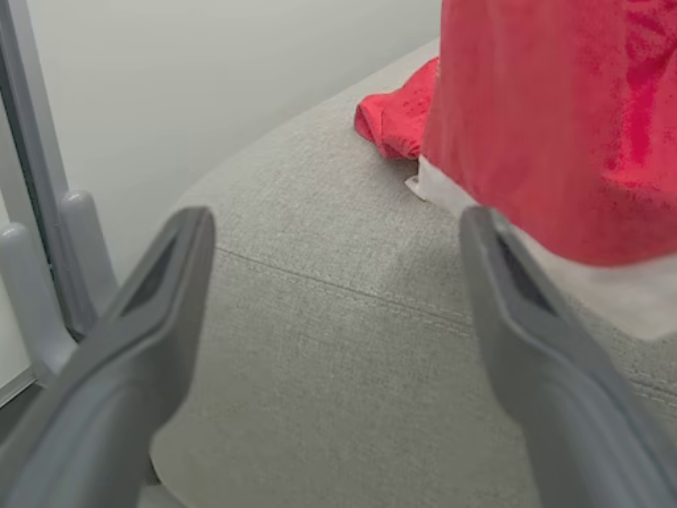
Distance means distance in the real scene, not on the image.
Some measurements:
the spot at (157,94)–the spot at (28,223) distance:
20.8 cm
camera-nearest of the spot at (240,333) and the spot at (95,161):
the spot at (240,333)
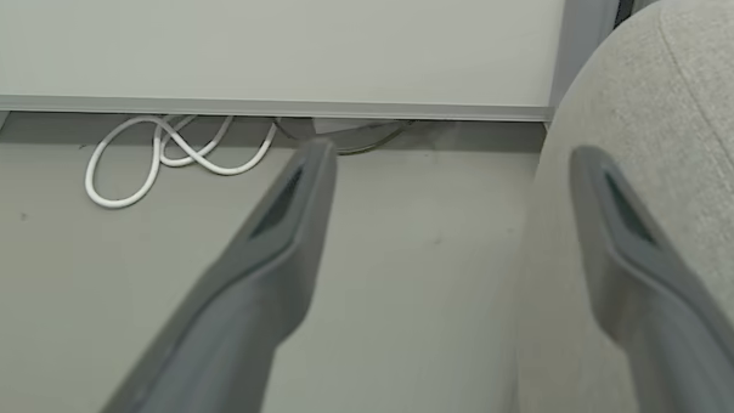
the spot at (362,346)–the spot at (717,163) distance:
39.2 cm
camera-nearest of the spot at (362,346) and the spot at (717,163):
the spot at (717,163)
